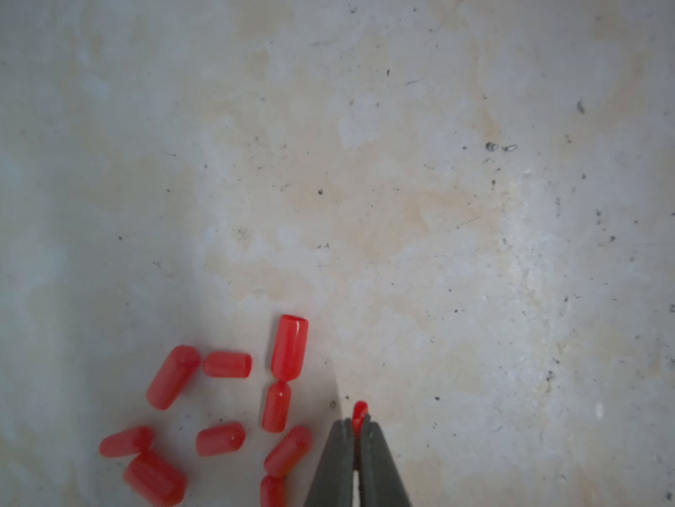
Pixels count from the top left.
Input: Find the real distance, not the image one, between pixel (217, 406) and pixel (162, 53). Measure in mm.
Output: 135
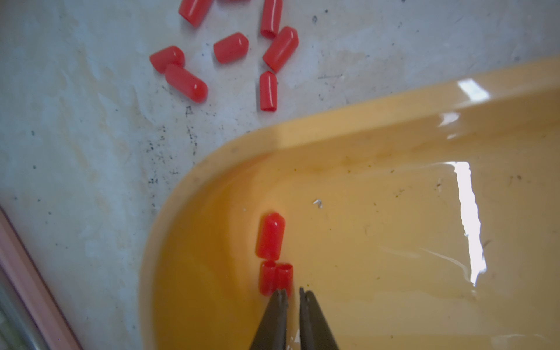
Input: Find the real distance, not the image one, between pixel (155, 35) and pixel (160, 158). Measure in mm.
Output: 67
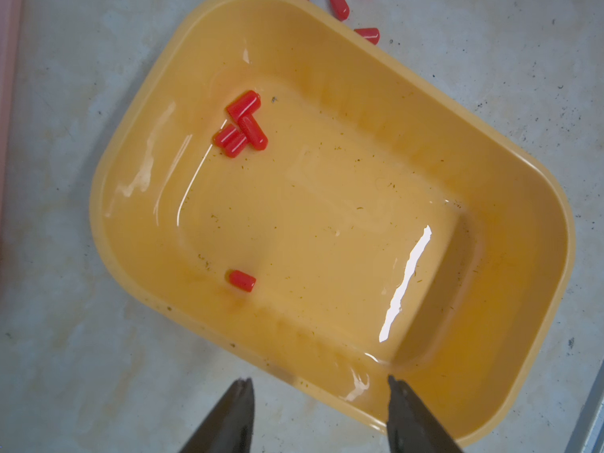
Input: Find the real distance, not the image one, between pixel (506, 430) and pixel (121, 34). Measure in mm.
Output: 400
